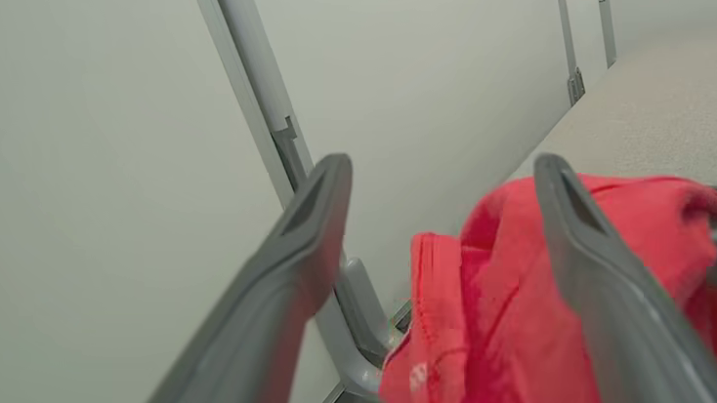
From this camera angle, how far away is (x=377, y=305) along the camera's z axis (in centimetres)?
86.3

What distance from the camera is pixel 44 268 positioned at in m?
0.53

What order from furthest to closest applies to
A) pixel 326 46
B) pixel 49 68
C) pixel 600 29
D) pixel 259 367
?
pixel 600 29, pixel 326 46, pixel 49 68, pixel 259 367

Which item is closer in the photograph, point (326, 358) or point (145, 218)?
point (145, 218)

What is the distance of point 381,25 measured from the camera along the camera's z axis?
2.613ft

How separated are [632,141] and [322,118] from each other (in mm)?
457

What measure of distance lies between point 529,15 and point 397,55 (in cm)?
55.3

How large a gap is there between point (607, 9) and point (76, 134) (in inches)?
52.11

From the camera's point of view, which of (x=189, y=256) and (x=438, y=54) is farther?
(x=438, y=54)

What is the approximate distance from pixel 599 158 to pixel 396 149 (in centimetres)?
36.9

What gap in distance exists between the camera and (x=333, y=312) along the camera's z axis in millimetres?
782

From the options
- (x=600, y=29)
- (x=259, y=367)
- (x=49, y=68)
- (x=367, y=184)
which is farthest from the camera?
(x=600, y=29)

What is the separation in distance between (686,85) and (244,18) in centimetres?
72.4

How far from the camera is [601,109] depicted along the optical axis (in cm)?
75.4

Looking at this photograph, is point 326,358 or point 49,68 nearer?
point 49,68

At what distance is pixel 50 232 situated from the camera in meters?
0.53

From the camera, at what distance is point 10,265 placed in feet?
1.67

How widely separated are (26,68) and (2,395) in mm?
305

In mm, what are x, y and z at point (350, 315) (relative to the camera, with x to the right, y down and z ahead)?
(-9, 184, 827)

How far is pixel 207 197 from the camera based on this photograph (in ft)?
2.09

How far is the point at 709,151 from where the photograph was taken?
51.7 centimetres

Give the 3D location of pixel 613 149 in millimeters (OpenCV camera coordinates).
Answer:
(352, -68, 608)

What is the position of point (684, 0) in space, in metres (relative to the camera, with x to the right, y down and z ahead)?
(0.858, -0.529, 1.070)
